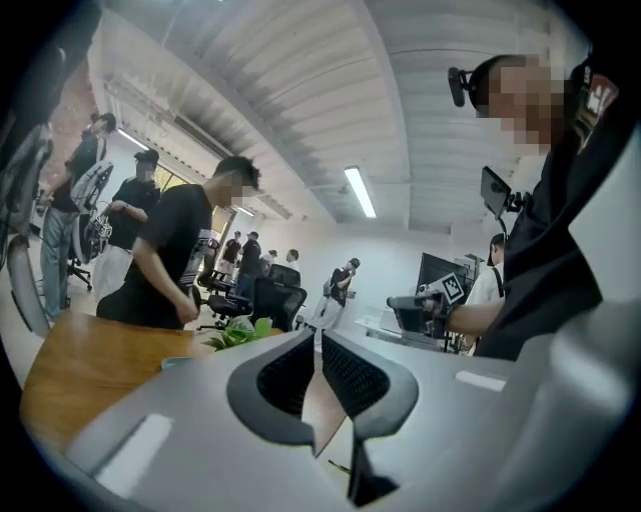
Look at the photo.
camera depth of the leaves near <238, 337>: 329 mm
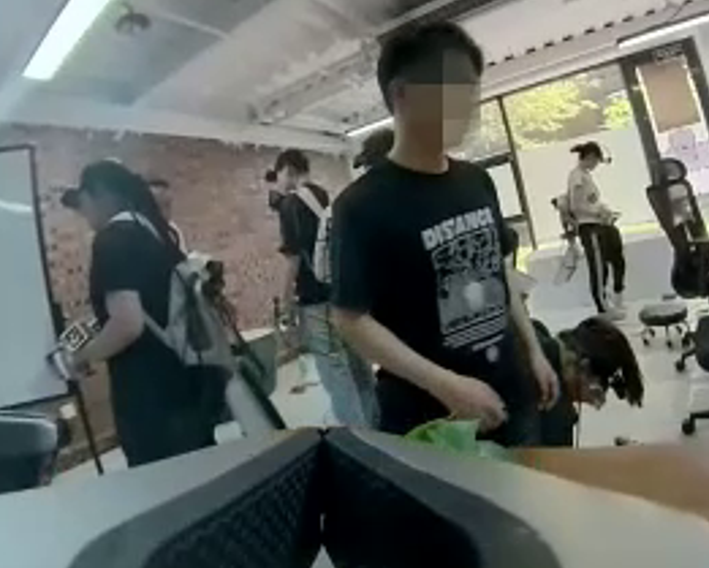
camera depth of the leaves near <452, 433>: 459 mm
